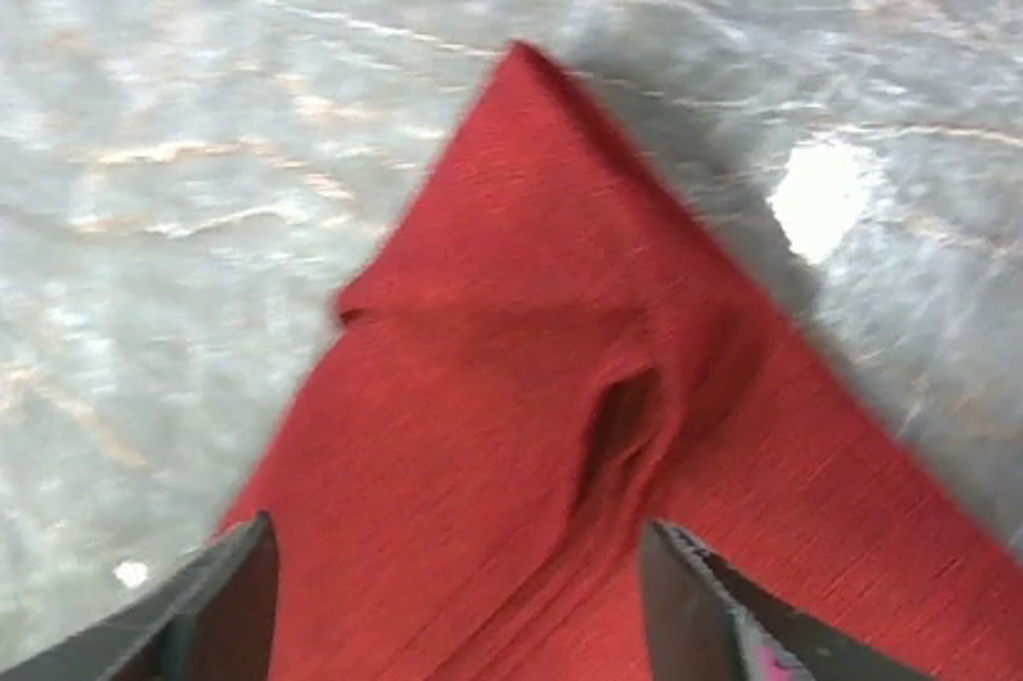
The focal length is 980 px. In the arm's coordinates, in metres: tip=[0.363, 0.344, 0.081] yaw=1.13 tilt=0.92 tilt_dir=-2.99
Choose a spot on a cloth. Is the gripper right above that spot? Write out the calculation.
Cloth: pixel (554, 371)
Spot straight below the gripper: (618, 483)
Error right in the picture ≈ -0.013 m
Error up in the picture ≈ 0.021 m
Picture right, in the arm's axes = (cos(yaw), sin(yaw)) = (cos(1.13), sin(1.13)) = (0.427, 0.904)
Picture up, in the arm's axes = (-sin(yaw), cos(yaw)) = (-0.904, 0.427)
Move = error right * picture right + error up * picture up = -0.013 * (0.427, 0.904) + 0.021 * (-0.904, 0.427) = (-0.025, -0.003) m
Goal = tip + move = (0.363, 0.344) + (-0.025, -0.003) = (0.338, 0.341) m
Distance to move = sqrt((-0.025)^2 + (-0.003)^2) = 0.025 m
Lined up (within 0.02 m)? 0.025 >= 0.02, so no
